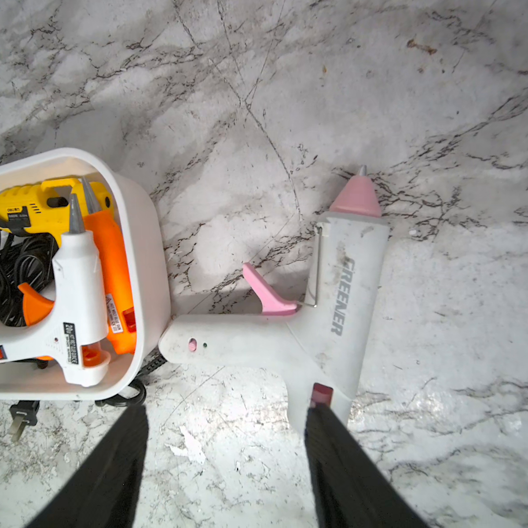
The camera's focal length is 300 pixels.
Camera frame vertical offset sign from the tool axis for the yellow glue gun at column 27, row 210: Up.
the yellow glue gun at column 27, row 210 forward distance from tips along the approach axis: 16 centimeters.
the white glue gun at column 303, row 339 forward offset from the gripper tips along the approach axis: 8 centimeters.
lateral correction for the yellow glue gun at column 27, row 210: 16 centimeters left.
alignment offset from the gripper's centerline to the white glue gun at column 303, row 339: 5 centimeters right, then 4 centimeters down.
